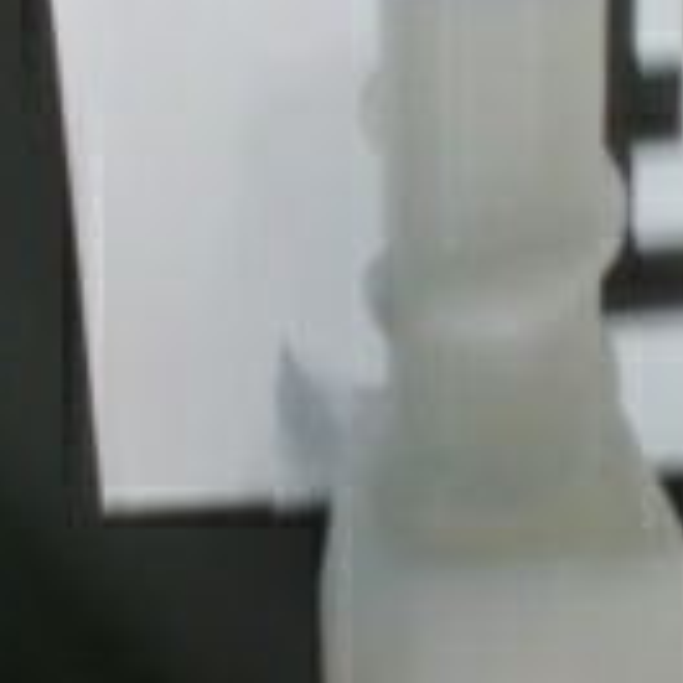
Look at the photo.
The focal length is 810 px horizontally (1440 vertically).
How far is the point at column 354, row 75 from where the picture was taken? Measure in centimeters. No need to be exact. 10cm
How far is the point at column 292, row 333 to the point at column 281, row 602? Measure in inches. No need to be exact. 1in
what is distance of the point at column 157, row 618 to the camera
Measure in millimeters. 118mm
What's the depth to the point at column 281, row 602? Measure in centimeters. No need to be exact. 12cm
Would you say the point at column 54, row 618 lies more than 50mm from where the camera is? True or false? true
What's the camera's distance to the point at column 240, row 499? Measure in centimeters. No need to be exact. 11cm
